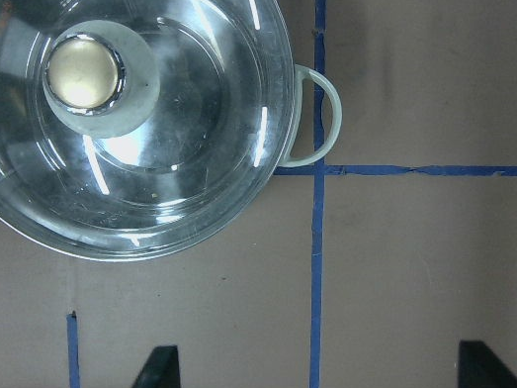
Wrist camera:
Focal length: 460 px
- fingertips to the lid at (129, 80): 0.10 m left, then 0.11 m up, then 0.10 m forward
